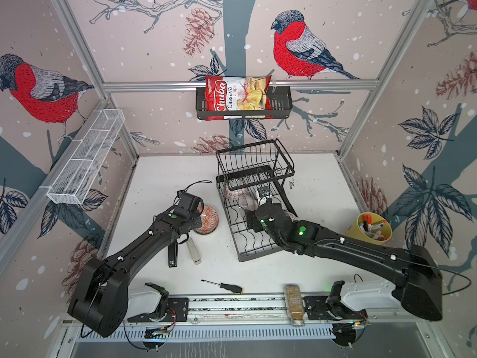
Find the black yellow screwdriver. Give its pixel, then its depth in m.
(238, 290), 0.774 m
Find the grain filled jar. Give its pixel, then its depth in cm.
(294, 305), 71.3 cm
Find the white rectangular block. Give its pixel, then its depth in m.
(196, 257), 0.831 m
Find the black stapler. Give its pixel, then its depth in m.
(172, 247), 0.845 m
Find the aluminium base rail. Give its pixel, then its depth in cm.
(259, 318), 73.6 cm
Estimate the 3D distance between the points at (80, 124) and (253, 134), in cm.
79.7
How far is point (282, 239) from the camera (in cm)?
56.9
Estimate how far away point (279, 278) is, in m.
0.815
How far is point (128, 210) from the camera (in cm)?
101.4
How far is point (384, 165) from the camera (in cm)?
93.1
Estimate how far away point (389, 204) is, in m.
0.912
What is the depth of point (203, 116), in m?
0.937
